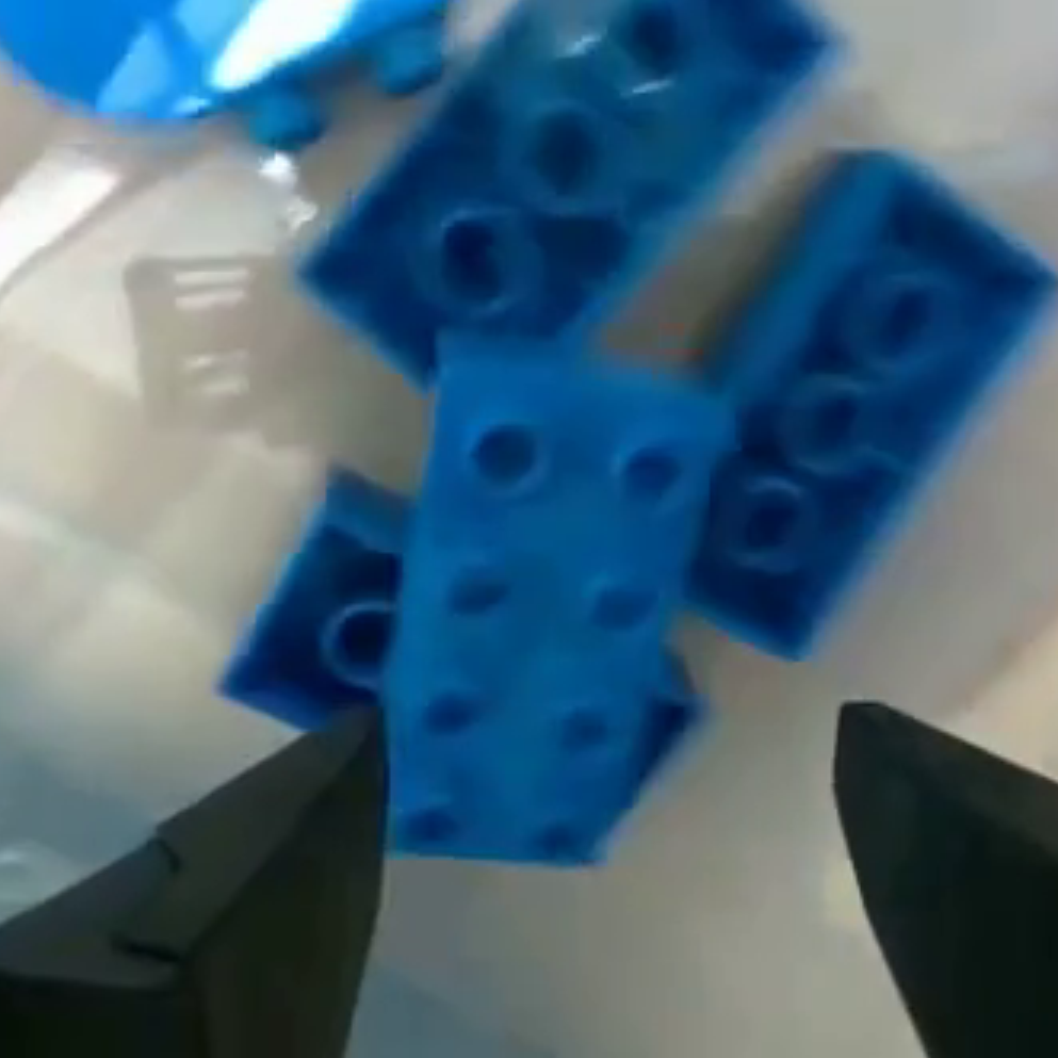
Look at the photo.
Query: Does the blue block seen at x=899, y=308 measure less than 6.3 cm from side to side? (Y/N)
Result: Y
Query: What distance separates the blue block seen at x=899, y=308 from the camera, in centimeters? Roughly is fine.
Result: 13 cm
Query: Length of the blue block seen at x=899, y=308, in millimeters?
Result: 62 mm
